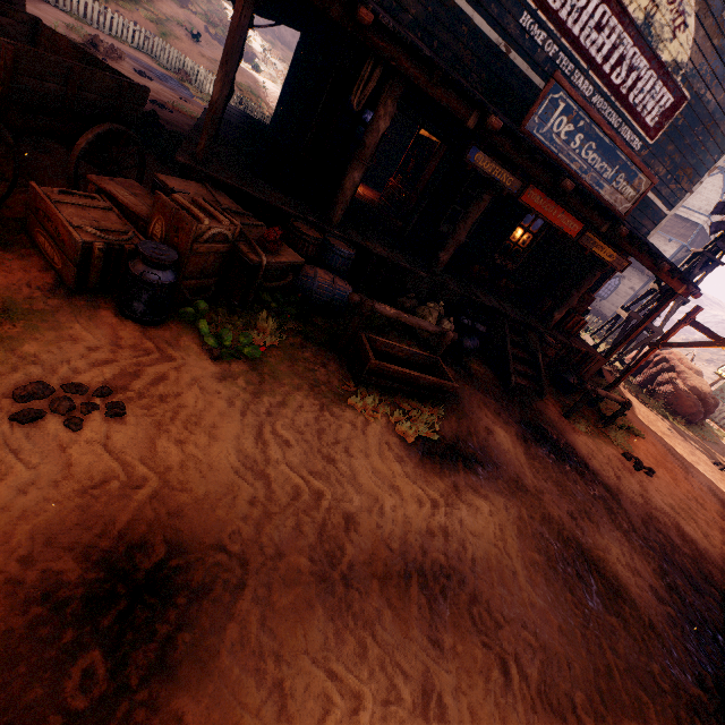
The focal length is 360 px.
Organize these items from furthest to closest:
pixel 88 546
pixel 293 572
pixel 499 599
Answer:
pixel 499 599, pixel 293 572, pixel 88 546

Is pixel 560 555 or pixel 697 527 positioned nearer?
pixel 560 555

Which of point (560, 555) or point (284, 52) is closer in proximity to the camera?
point (560, 555)

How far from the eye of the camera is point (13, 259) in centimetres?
354

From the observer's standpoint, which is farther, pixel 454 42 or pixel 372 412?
pixel 454 42

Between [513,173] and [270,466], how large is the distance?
647 centimetres

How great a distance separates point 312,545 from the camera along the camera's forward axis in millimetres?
2832

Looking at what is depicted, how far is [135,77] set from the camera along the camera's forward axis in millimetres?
13172

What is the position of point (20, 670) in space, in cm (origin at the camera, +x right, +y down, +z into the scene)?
(-157, 142, 167)

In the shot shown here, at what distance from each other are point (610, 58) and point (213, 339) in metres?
9.75

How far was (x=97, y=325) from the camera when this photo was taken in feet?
11.3

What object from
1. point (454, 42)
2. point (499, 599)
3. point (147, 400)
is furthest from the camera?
point (454, 42)

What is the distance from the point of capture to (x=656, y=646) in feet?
12.9

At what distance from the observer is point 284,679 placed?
212 centimetres

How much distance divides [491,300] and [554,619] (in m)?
6.73

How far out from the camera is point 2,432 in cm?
235

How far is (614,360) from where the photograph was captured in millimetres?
15219

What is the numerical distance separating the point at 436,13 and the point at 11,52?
6.39m

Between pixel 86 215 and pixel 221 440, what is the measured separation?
2.74 meters

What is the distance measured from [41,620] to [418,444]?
359cm

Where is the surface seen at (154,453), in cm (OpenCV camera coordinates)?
(-159, 70, 278)

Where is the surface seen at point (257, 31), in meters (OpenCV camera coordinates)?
(-9.56, -30.22, 33.06)

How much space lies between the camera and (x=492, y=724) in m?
2.48
